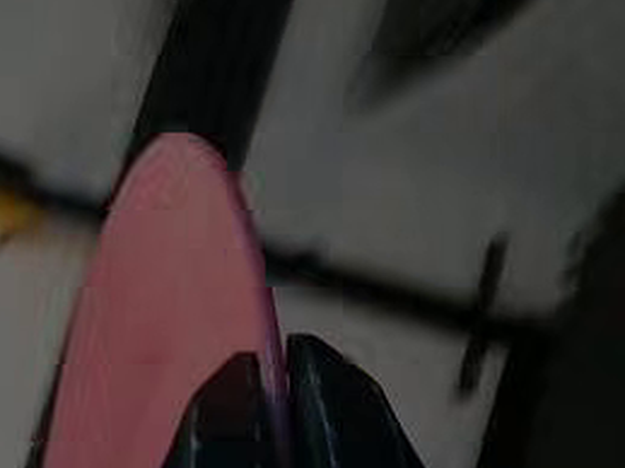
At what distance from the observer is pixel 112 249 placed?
0.695 feet

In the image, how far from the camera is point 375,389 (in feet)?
0.317

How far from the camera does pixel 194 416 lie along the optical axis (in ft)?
0.292

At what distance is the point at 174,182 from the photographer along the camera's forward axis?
0.164 meters

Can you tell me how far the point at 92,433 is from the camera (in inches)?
8.83
